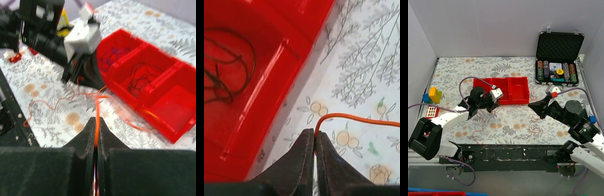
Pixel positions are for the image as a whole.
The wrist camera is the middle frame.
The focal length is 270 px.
1. What is the distance between the camera and the spot at (247, 42) in m?
It's about 0.249 m away.
2. What is the distance between the camera and the spot at (379, 166) in m?
It's about 0.223 m away.
3. What is the distance between the camera and the spot at (224, 142) in m?
It's about 0.235 m away.
4. What is the distance between the camera and the spot at (274, 99) in m?
It's about 0.207 m away.
5. What is the distance between the camera and the spot at (221, 41) in m?
It's about 0.254 m away.
6. What is the distance between the camera and the spot at (307, 164) in m?
It's about 0.094 m away.
